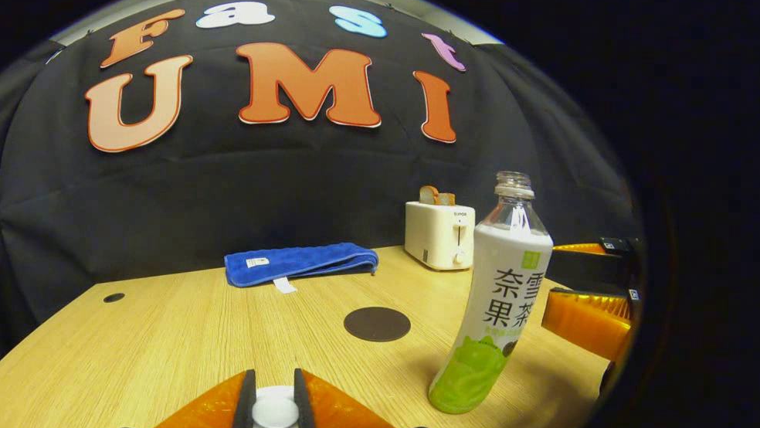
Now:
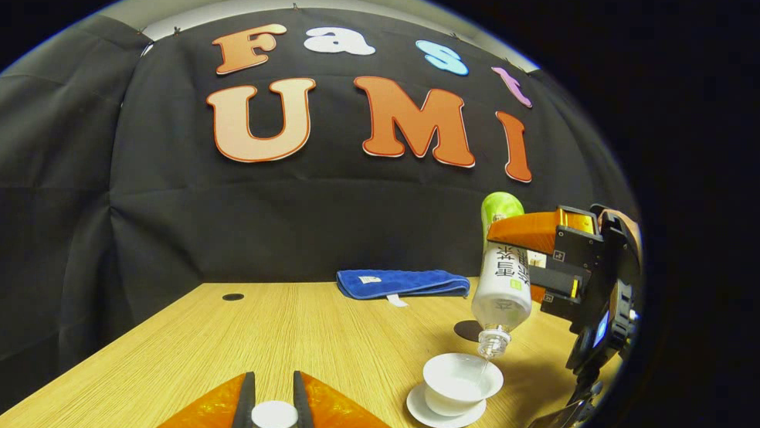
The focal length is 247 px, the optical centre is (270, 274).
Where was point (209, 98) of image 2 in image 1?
[87, 93]
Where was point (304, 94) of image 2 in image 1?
[178, 71]
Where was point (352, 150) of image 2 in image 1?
[228, 121]
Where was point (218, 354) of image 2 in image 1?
[76, 366]
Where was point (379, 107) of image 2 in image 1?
[262, 72]
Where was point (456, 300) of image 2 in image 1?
[361, 277]
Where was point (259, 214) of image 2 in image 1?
[133, 205]
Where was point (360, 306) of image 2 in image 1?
[240, 295]
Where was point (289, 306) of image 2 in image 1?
[163, 302]
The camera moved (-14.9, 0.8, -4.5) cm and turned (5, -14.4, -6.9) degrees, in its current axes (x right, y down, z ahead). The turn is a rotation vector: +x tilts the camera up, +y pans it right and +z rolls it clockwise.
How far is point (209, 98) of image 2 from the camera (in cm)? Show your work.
Match in image 1: (87, 93)
Lens distortion: too large to triangulate
Estimated depth: about 53.8 cm
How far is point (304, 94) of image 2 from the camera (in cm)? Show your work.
Match in image 1: (178, 71)
Lens distortion: too large to triangulate
Estimated depth: about 51.7 cm
